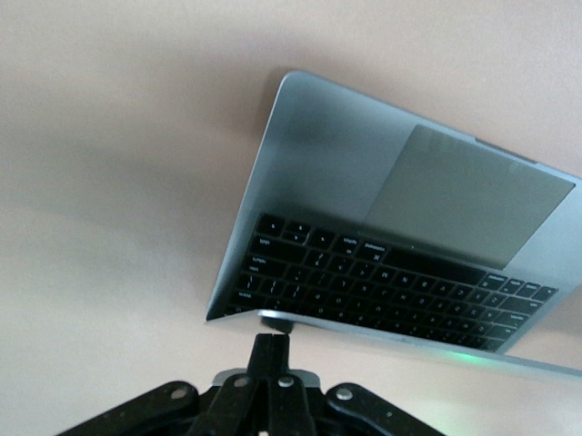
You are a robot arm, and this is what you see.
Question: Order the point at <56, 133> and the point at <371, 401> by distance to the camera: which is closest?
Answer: the point at <371, 401>

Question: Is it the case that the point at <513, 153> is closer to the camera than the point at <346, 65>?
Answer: no

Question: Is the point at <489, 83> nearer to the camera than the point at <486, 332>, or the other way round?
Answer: the point at <489, 83>

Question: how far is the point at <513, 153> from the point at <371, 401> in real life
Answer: 20.1cm

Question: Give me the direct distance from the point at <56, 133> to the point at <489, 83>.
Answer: 25.2cm

